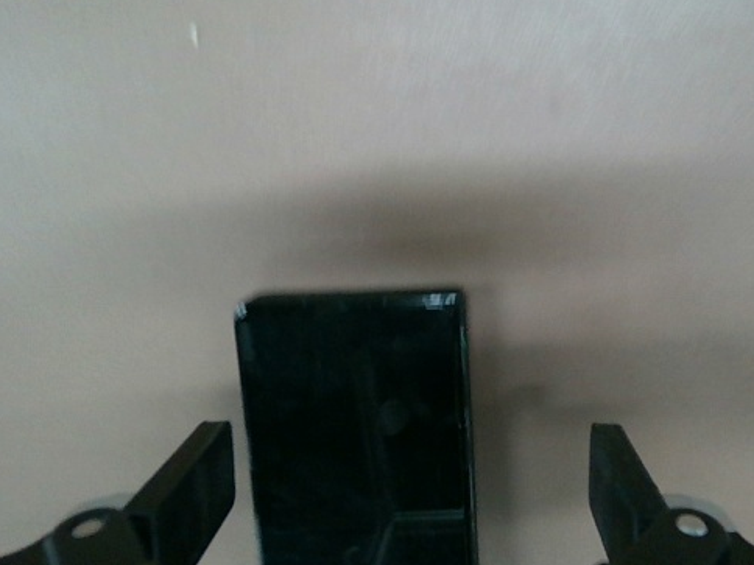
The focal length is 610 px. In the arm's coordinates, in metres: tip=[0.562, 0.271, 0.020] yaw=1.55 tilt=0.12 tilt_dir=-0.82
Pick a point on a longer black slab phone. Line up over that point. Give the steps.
Longer black slab phone: at (355, 427)
Going straight down, the gripper lands at: (418, 414)
Offset right in the picture: about -0.019 m
Offset up in the picture: about -0.003 m
Picture right, in the arm's axes = (cos(yaw), sin(yaw)) = (cos(1.55), sin(1.55)) = (0.021, 1.000)
Picture up, in the arm's axes = (-sin(yaw), cos(yaw)) = (-1.000, 0.021)
Move = offset right * picture right + offset up * picture up = -0.019 * (0.021, 1.000) + (-0.003) * (-1.000, 0.021) = (0.003, -0.019) m
Target = tip + move = (0.562, 0.271) + (0.003, -0.019) = (0.565, 0.252) m
Length of the move = sqrt(0.003^2 + (-0.019)^2) = 0.019 m
Lined up already (within 0.02 m)? 0.019 < 0.02, so yes
